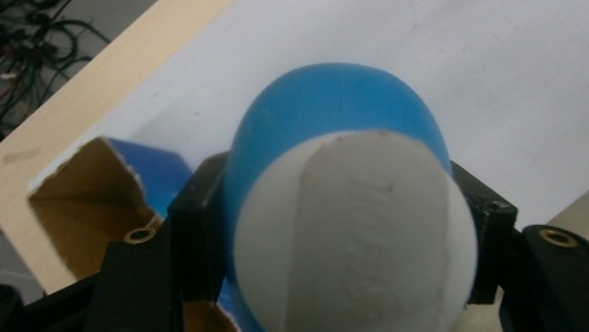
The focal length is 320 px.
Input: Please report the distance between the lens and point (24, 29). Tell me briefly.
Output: From where the picture was taken, point (24, 29) is about 1327 mm away.
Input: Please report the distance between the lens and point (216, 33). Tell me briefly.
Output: From where the picture was taken, point (216, 33) is about 459 mm away.
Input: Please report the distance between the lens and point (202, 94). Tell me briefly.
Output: From where the picture was taken, point (202, 94) is about 459 mm away.
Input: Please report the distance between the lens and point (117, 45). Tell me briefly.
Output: From where the picture was taken, point (117, 45) is about 492 mm away.
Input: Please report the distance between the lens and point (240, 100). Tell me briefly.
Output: From where the picture was taken, point (240, 100) is about 452 mm away.
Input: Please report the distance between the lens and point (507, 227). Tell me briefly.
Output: From where the picture was taken, point (507, 227) is about 77 mm away.
